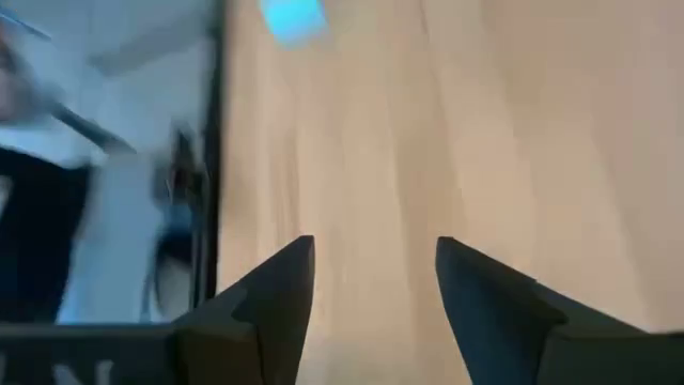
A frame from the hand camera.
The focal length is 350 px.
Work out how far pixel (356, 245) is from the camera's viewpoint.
11.0 inches
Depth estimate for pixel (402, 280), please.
10.2 inches
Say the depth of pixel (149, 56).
18.3 inches
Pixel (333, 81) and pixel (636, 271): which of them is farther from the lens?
pixel (333, 81)
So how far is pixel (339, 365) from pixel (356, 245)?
3.5 inches
